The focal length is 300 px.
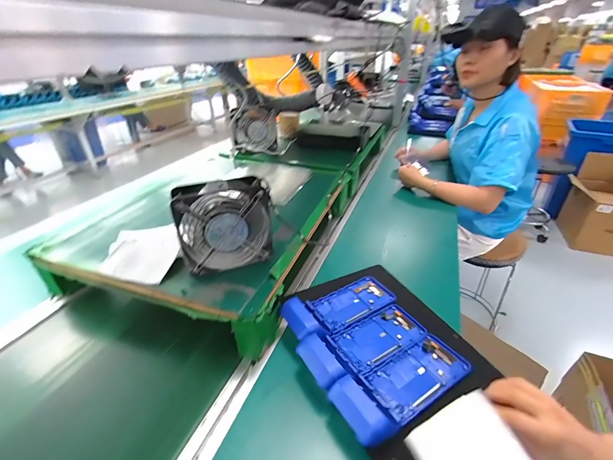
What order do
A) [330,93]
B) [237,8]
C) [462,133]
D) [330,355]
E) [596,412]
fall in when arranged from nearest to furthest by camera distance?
1. [237,8]
2. [330,355]
3. [596,412]
4. [462,133]
5. [330,93]

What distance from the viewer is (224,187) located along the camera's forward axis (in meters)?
0.484

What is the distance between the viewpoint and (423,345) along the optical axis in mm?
506

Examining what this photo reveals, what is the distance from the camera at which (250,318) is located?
44.9cm

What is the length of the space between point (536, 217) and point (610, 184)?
443mm

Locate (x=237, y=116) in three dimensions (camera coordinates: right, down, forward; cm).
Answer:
(-24.4, -39.9, 106.2)

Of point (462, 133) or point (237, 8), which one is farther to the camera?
point (462, 133)

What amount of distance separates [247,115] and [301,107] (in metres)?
0.369

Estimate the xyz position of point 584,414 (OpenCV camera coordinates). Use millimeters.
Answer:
(863, 574, 939)

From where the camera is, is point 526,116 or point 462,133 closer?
point 526,116

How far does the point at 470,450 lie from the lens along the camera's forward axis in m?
0.235

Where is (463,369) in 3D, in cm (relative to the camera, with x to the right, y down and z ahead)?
(24.2, 21.5, 46.6)

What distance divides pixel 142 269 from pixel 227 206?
0.196 metres

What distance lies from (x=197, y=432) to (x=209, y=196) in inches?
13.29

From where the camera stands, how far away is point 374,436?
0.361 metres

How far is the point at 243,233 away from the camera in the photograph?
1.698ft

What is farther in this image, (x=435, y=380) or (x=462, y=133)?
(x=462, y=133)

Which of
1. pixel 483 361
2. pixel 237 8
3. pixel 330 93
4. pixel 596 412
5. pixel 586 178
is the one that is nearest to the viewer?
pixel 237 8

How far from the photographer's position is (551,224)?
215.9 centimetres

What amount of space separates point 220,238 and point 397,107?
1.715 metres

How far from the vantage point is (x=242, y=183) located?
52.2 centimetres

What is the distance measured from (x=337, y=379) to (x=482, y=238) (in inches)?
38.03

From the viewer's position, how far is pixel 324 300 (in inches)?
23.38
